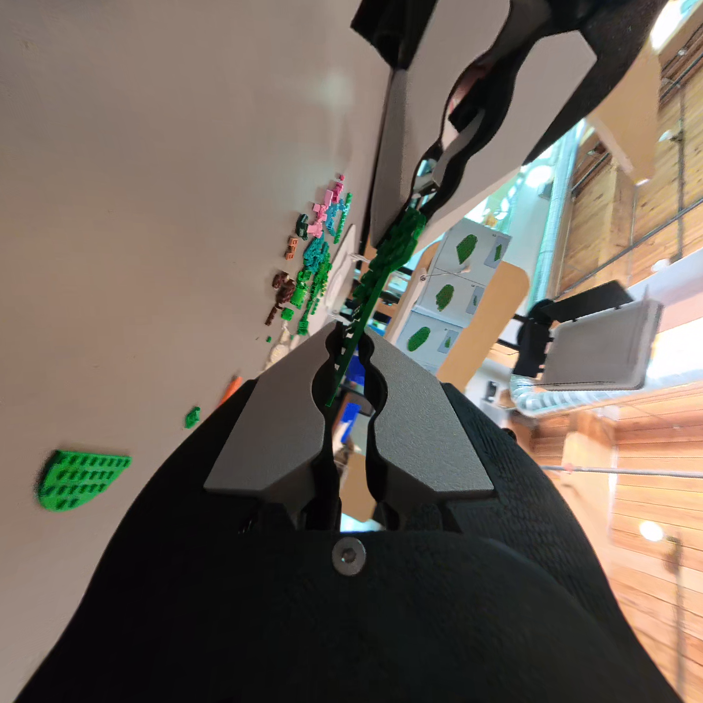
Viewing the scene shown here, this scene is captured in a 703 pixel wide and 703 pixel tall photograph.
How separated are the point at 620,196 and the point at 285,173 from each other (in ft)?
19.017

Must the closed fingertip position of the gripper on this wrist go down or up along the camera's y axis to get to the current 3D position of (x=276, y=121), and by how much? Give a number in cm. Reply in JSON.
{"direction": "up", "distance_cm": 15.0}

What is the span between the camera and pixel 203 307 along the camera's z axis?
21.9 cm

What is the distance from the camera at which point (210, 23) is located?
133 millimetres

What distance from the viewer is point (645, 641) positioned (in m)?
2.084

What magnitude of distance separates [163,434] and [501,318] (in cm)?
61.3

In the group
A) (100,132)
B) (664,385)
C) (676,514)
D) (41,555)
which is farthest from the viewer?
(676,514)

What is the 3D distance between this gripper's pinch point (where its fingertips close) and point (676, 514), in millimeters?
3415

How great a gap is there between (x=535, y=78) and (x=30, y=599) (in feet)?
1.204

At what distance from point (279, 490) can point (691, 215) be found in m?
4.948

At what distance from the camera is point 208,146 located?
0.161 meters

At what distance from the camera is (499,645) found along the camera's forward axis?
0.041m

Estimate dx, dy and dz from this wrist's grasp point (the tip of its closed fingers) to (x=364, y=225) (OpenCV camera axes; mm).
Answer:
(31, -287, 549)

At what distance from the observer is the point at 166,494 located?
6.4cm

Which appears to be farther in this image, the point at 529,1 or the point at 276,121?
the point at 276,121

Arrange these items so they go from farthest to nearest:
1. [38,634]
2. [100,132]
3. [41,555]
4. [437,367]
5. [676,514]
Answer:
[676,514] > [437,367] > [38,634] > [41,555] > [100,132]

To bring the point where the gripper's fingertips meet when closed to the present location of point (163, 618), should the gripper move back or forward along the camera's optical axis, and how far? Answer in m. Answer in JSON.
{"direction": "back", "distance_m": 0.110}

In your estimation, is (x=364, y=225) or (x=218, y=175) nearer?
(x=218, y=175)

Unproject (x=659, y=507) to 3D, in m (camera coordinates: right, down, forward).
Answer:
(2.426, 1.231, 2.325)

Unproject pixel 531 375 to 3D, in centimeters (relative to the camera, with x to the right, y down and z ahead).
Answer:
(53.1, 7.1, 86.9)

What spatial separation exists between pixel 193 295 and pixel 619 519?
146.98 inches

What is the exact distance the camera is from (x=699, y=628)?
1864mm

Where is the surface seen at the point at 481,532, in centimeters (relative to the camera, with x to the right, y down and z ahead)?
(2.5, 3.5, 5.7)

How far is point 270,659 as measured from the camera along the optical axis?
40 millimetres

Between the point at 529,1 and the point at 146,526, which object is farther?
the point at 529,1

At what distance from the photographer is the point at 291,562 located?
4.9cm

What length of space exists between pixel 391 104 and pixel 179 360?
0.667ft
